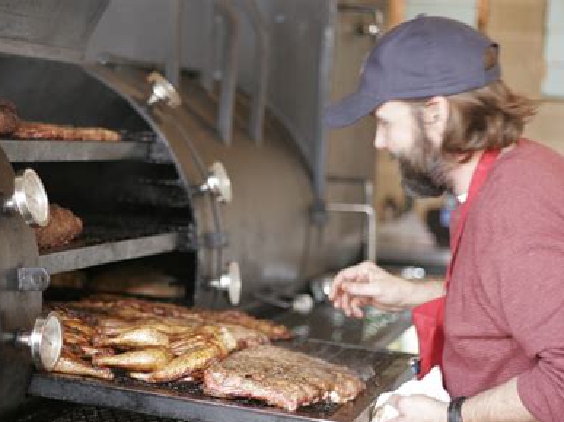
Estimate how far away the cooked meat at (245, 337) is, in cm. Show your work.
Opposite edges: (221, 326), (269, 341)
True size ≈ 14.6 cm
Size in the image = √((269 - 221)² + (341 - 326)²) = 50 px
Focal length ≈ 990 px
Distance from the camera = focal length × true size / size in the image = 990 × 14.6 / 50 = 289.1 cm
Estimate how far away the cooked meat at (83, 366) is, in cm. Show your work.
Opposite edges: (57, 361), (113, 374)
True size ≈ 13.4 cm
Size in the image = √((113 - 57)² + (374 - 361)²) = 57 px
Distance from the camera = focal length × true size / size in the image = 990 × 13.4 / 57 = 232.7 cm
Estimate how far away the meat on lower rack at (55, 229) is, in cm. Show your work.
Opposite edges: (68, 209), (40, 249)
True size ≈ 13.6 cm
Size in the image = √((68 - 40)² + (249 - 209)²) = 49 px
Distance from the camera = focal length × true size / size in the image = 990 × 13.6 / 49 = 274.8 cm
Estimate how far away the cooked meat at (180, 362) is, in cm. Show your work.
Opposite edges: (137, 379), (223, 347)
True size ≈ 21.9 cm
Size in the image = √((223 - 137)² + (379 - 347)²) = 92 px
Distance from the camera = focal length × true size / size in the image = 990 × 21.9 / 92 = 235.7 cm
